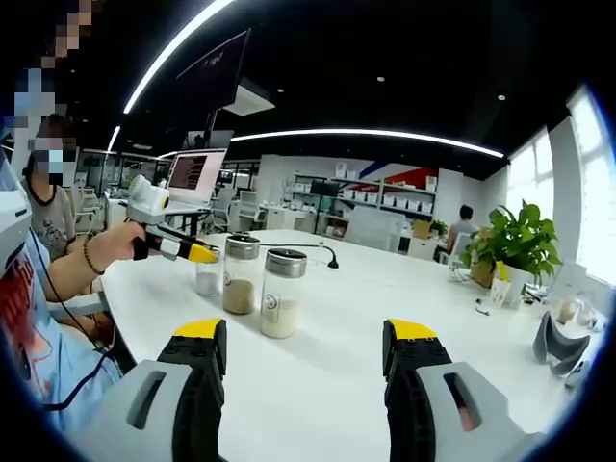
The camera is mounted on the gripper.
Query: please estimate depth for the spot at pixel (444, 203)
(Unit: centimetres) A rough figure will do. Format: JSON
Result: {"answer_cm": 427}
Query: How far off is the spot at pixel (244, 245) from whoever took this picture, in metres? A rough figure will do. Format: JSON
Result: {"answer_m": 0.29}
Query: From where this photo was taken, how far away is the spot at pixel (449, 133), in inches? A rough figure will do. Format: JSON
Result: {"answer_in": 112}
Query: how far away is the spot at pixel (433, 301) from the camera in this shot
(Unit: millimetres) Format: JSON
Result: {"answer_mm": 442}
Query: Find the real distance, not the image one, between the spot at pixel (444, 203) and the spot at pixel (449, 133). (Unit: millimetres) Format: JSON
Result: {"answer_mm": 2000}
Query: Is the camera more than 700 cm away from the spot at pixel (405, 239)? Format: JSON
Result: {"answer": false}
